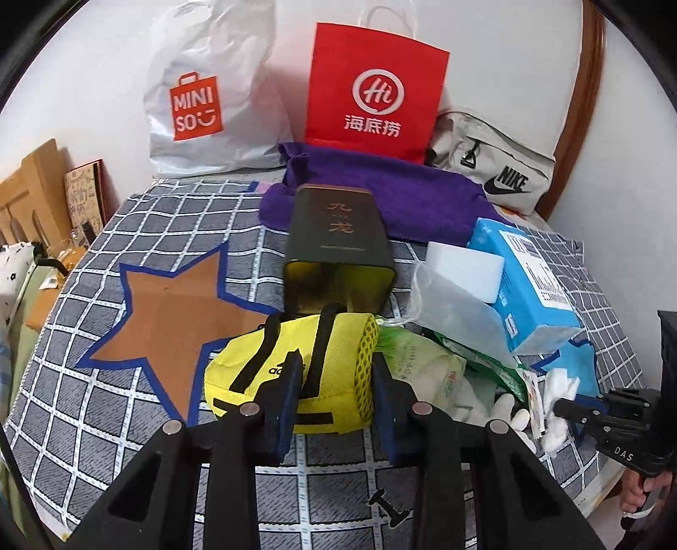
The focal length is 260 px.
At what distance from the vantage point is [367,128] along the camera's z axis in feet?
1.24

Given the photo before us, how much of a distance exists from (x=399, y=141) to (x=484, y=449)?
47.0 cm

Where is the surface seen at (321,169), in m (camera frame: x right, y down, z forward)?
(-0.021, -0.207, 0.400)

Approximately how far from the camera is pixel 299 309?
20.4 cm

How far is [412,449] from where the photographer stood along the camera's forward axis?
0.06m

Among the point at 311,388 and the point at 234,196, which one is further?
the point at 234,196

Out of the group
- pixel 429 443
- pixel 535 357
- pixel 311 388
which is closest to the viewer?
pixel 429 443

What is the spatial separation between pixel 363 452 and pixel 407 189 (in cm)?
39.3

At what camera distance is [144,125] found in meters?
0.38

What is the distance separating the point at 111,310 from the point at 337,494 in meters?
0.24

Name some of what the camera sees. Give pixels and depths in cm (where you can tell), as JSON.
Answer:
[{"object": "checked bedspread", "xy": [84, 423]}, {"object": "dark tea tin", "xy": [338, 241], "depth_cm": 18.2}, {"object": "green wipes pack", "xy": [419, 372], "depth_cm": 15.1}, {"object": "purple towel", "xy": [402, 191], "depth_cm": 39.5}]

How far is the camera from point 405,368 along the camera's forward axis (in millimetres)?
155

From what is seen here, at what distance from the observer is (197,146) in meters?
0.30

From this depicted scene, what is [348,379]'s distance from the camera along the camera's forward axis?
99mm

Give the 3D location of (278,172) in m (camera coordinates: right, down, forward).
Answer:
(-0.092, -0.199, 0.388)

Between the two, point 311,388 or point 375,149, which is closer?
point 311,388

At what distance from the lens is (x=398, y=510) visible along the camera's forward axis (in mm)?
118

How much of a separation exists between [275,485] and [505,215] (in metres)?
0.58
